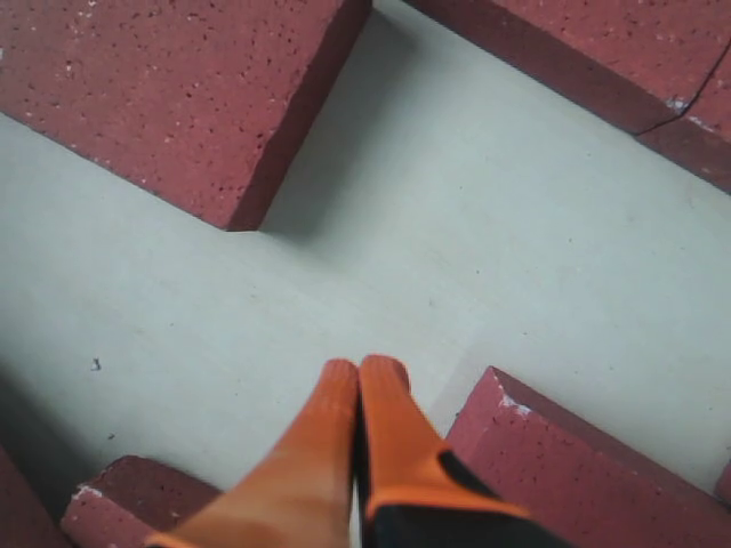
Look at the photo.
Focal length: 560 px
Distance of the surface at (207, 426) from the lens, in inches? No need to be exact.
11 inches
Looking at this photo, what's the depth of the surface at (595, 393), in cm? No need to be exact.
26 centimeters
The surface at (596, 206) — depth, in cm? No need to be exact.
25 centimeters
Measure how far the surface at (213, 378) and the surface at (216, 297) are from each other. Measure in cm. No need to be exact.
4 centimeters
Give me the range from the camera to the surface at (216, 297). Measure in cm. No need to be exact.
27 centimeters
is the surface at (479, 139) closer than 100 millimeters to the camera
Nope
